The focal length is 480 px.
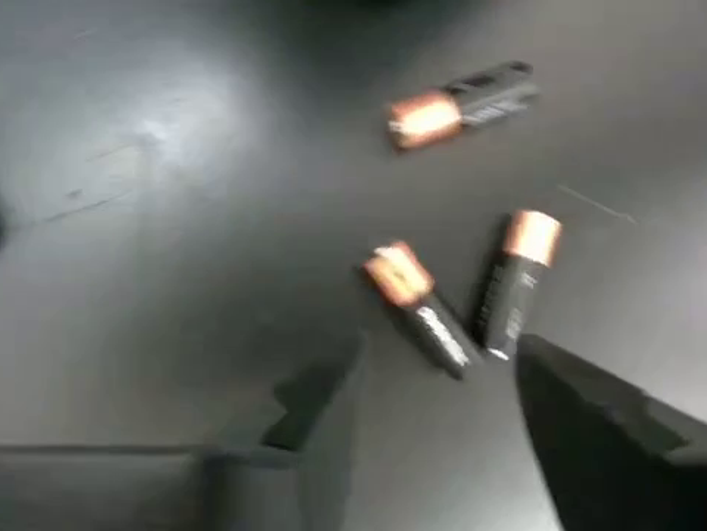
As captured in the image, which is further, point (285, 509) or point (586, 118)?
point (586, 118)

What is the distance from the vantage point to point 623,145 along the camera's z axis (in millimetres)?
188

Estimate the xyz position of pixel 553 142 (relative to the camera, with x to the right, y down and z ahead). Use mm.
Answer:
(78, -48, 181)

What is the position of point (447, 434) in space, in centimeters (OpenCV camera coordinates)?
(3.6, 6.5, 17.9)

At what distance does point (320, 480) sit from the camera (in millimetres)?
68

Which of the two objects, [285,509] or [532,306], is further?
[532,306]

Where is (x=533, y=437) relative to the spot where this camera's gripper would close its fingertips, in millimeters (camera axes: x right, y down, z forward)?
(16, 14, -18)

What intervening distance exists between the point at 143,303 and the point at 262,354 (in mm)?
40

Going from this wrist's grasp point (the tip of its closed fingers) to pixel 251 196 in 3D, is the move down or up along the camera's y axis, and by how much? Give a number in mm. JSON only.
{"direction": "up", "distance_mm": 42}

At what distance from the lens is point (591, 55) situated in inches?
7.14

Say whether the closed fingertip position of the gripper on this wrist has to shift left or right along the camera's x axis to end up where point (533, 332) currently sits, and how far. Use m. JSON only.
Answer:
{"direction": "right", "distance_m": 0.052}

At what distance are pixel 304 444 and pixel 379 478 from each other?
0.13m

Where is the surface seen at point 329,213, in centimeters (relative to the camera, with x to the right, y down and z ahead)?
(-0.8, -1.8, 16.4)

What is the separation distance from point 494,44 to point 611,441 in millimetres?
154

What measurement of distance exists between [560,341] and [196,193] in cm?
14.8

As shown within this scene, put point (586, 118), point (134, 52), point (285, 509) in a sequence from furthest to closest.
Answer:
point (586, 118), point (134, 52), point (285, 509)

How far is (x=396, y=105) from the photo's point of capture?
0.17 metres

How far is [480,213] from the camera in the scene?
0.18 m

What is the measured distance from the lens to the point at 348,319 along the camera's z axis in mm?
168

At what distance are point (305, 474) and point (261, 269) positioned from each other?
0.10 meters

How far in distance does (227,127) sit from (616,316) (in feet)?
0.56

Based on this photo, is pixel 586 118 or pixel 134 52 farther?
pixel 586 118

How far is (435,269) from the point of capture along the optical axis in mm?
173

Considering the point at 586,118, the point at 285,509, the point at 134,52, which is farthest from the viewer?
the point at 586,118

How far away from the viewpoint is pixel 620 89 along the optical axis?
7.30 inches

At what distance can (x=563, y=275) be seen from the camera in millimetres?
186

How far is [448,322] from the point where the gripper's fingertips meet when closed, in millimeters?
57
